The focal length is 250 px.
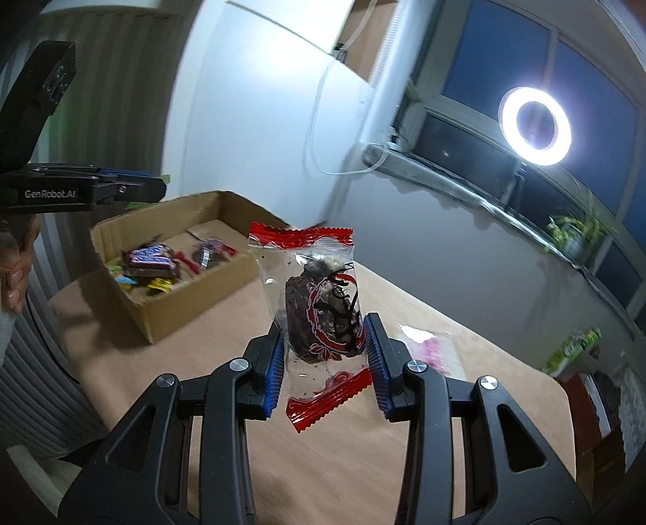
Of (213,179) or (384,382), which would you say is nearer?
(384,382)

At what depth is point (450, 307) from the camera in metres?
0.79

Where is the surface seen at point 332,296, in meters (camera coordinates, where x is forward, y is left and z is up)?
(0.098, -0.003, -0.016)

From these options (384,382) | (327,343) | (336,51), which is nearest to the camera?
(384,382)

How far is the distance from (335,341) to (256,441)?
0.507 ft

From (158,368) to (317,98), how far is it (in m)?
0.59

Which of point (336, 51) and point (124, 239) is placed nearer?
point (124, 239)

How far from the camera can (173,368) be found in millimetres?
189

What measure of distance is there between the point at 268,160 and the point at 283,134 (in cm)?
6.6

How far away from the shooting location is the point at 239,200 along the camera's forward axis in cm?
40.4

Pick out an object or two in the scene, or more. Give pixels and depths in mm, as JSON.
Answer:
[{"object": "box", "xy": [178, 307], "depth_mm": 212}, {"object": "dark cake", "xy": [323, 311], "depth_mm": 95}]

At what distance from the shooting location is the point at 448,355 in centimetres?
27.5

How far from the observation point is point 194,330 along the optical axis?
23.6 centimetres

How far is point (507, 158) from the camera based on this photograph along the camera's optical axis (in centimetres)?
110.3

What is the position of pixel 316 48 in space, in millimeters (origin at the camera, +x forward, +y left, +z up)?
(395, 15, 442)

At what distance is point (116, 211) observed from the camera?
348 mm

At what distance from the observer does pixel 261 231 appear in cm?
10.9

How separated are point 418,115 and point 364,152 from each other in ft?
2.72
